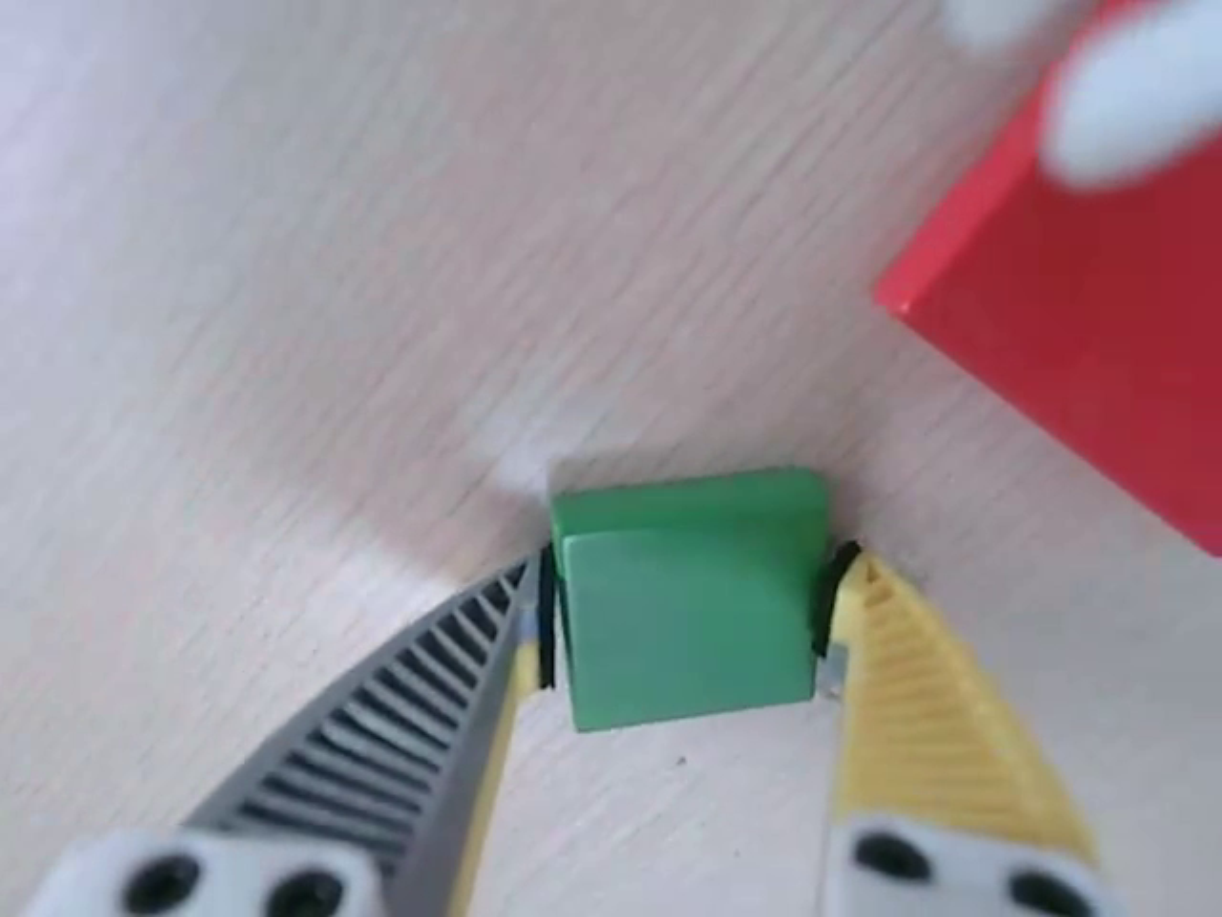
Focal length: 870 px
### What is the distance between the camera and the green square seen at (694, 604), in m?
The depth is 0.130 meters.

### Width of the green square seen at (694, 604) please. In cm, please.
Just about 3.9 centimeters.

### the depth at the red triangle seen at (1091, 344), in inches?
It's about 4.4 inches away.

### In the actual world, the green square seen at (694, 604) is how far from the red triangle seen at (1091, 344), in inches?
approx 2.5 inches

